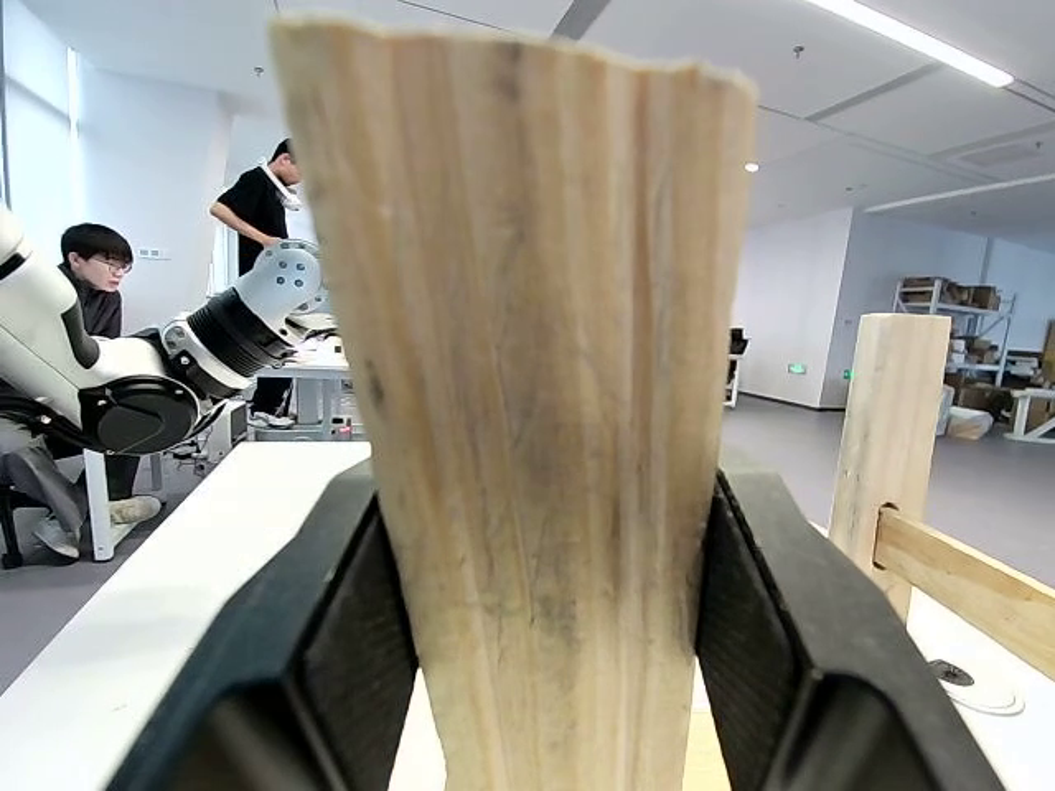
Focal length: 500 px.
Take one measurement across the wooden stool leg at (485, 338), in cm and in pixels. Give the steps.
Physical size: about 10.1 cm
Edges: (444, 756), (516, 37)
Size in pixels = sqrt((516 - 444)^2 + (756 - 37)^2) = 723 px
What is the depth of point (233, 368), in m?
0.366
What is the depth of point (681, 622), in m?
0.074
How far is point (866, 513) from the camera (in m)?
0.258
